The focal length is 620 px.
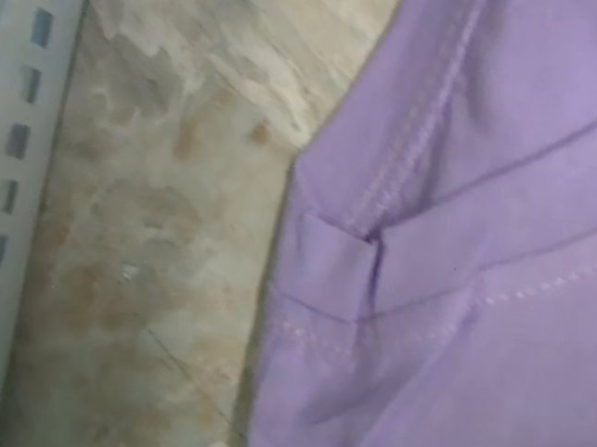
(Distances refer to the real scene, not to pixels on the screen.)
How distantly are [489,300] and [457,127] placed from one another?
35mm

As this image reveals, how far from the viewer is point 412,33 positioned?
0.453ft

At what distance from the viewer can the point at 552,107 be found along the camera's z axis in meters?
0.123

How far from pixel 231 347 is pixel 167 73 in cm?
6.0

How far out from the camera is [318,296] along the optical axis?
5.66 inches

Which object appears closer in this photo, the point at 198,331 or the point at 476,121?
the point at 476,121

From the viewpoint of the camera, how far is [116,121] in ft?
0.547

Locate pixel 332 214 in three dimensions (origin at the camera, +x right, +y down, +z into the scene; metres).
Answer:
(0.009, -0.001, 0.143)

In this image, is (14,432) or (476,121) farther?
(14,432)

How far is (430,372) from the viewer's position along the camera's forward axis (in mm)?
132

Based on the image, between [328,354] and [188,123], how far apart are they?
0.192 ft

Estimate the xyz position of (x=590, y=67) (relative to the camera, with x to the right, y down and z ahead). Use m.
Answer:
(0.059, -0.031, 0.121)

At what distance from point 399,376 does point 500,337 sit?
0.080 feet

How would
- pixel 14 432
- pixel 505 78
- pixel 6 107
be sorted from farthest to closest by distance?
1. pixel 14 432
2. pixel 6 107
3. pixel 505 78

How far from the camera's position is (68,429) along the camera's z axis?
0.169m

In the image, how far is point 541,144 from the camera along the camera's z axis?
124 mm

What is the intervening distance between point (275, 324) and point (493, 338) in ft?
0.164

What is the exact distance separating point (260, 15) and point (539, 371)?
9.6cm

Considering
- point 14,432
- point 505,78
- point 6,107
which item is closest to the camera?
point 505,78

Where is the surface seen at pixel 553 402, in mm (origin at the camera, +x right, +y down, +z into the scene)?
(53, 35, 120)

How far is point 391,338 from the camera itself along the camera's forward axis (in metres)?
0.136

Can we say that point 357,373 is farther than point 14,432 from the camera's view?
No

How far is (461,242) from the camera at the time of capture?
130 mm
